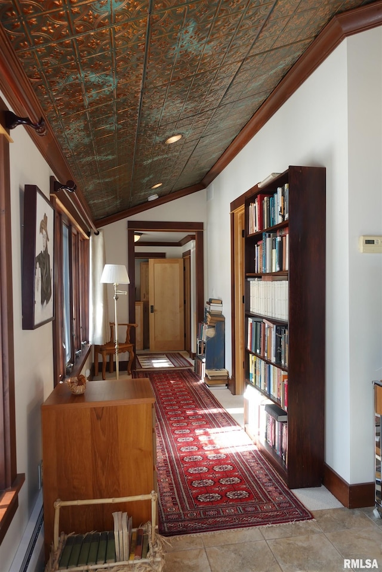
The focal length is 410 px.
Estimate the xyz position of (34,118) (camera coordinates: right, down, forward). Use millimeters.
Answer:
(-781, -837, 2061)

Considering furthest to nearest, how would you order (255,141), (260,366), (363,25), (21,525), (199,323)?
(199,323), (255,141), (260,366), (363,25), (21,525)

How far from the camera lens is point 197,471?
2961 millimetres

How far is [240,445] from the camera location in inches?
133

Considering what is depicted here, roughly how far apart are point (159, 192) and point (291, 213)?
371 cm

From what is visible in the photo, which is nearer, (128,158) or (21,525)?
(21,525)

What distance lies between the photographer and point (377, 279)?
246cm

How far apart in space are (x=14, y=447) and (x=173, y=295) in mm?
7070

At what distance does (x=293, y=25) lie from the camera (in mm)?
2355

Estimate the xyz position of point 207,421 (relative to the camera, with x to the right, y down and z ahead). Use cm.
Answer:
(16, 131, 399)

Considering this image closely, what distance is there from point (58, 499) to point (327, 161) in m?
2.47

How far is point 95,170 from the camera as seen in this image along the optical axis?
372cm

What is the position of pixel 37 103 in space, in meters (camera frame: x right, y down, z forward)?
(-0.76, -0.91, 2.06)

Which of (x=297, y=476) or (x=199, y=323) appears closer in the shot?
(x=297, y=476)

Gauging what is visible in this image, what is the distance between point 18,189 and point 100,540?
1713mm

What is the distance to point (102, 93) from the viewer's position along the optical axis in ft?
7.45

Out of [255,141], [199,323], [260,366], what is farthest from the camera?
[199,323]

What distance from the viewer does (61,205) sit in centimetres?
331

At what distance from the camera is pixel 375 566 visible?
1921 millimetres

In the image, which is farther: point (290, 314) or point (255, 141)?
point (255, 141)

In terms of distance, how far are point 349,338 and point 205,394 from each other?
2.87m

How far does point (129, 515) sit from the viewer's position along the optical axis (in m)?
2.09

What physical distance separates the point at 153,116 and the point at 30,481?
245 cm
